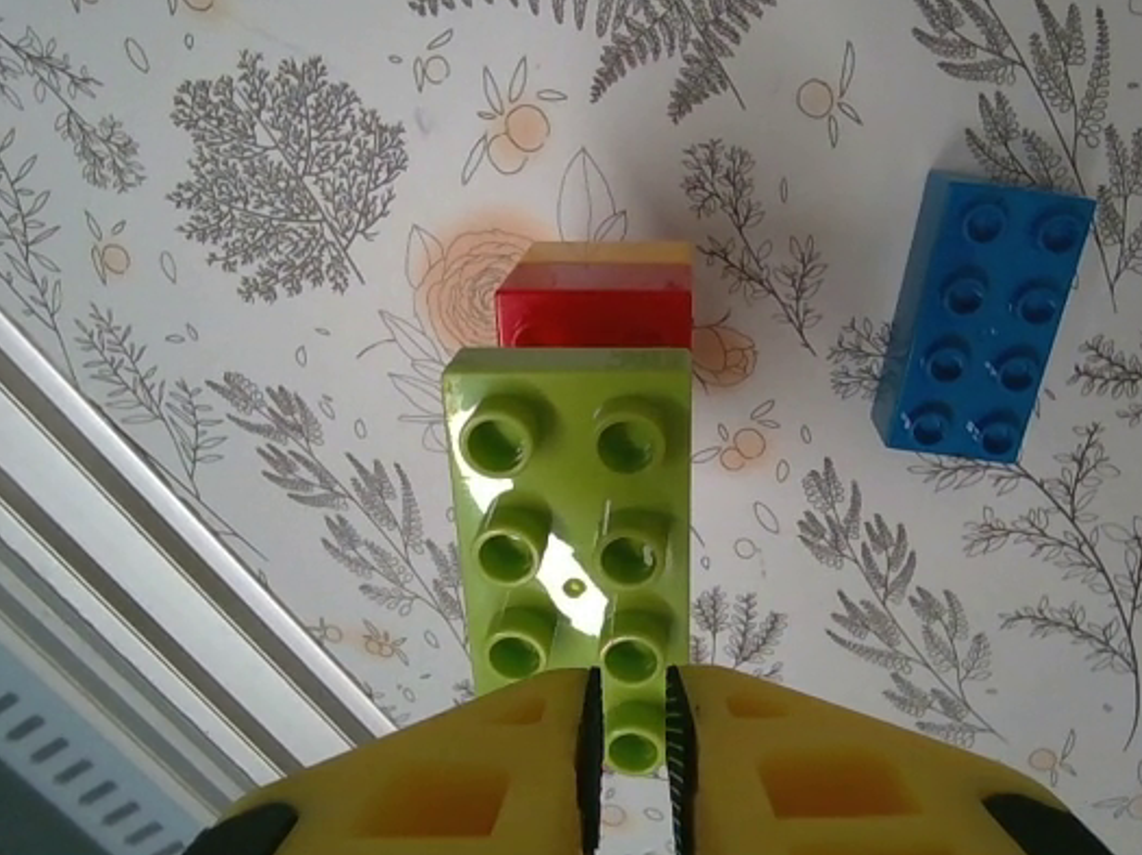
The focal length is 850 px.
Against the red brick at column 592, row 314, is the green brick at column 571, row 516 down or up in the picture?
down

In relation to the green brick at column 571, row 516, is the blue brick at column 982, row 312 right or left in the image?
right

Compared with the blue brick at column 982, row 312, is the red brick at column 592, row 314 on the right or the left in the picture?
left

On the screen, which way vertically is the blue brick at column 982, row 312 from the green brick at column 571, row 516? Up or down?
up

